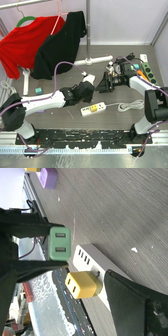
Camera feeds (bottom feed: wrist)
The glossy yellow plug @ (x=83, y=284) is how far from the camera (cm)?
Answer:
22.7 cm
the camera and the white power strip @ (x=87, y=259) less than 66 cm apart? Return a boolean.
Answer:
true
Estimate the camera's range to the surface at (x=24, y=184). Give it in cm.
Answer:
72.8 cm
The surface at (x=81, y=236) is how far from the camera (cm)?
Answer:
34.2 cm
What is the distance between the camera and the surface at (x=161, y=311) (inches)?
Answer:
2.7 in
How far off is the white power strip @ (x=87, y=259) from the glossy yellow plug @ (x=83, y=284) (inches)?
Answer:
2.3 in
